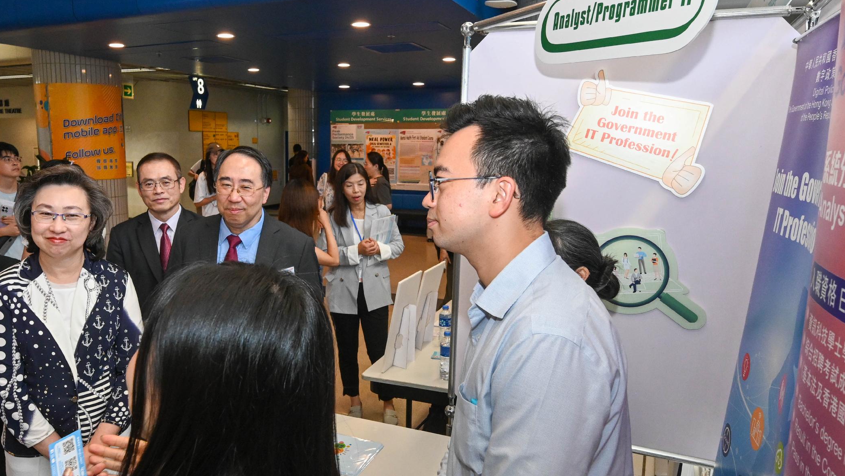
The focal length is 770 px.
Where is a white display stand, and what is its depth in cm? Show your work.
Location: (689, 221)
Edge pixels: (660, 56), (692, 454)
Size in the image = √((692 - 660)² + (454 - 56)²) = 399 px
Actual size ≈ 95.4 cm
Distance = focal length · actual size / size in the image = 770 · 95.4 / 399 = 184.1 cm
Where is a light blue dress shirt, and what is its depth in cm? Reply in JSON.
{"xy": [539, 456], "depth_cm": 115.1}
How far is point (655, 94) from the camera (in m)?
1.82
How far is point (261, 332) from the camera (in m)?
0.86
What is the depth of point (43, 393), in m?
1.80
